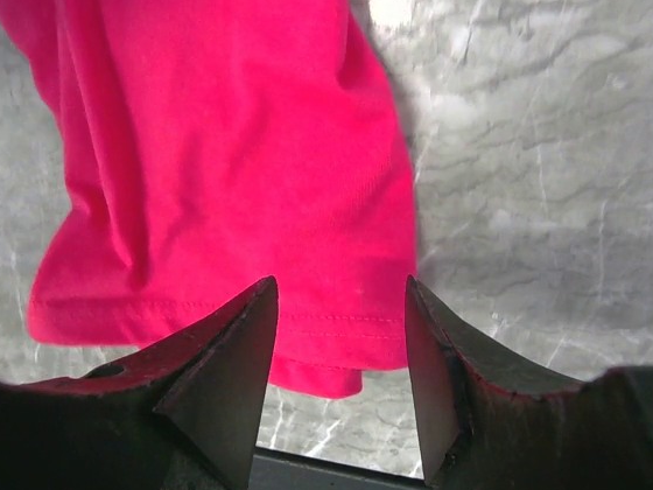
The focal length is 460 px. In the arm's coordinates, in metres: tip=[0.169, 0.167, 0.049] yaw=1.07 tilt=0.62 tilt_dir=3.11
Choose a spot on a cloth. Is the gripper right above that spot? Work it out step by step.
Cloth: pixel (215, 89)
Where the gripper would land: (367, 257)
Offset right in the picture ≈ -0.059 m
Offset up in the picture ≈ 0.061 m
Picture right, in the arm's axes = (cos(yaw), sin(yaw)) = (cos(1.07), sin(1.07)) = (0.480, 0.877)
Picture up, in the arm's axes = (-sin(yaw), cos(yaw)) = (-0.877, 0.480)
Move = offset right * picture right + offset up * picture up = -0.059 * (0.480, 0.877) + 0.061 * (-0.877, 0.480) = (-0.082, -0.022) m
Target = tip + move = (0.169, 0.167) + (-0.082, -0.022) = (0.087, 0.145) m
Length of the move = sqrt((-0.082)^2 + (-0.022)^2) = 0.085 m
Lined up (within 0.02 m)? 0.085 >= 0.02, so no
